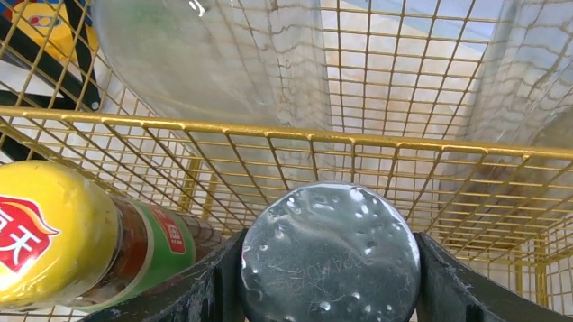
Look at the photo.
In the camera image, does the yellow-capped sauce bottle near x=72, y=246 fail to be on the gripper's right? Answer: yes
Turn this photo 90° to the right: does the shiny metal lid end up below or above the yellow-capped sauce bottle near x=72, y=246? Answer: below
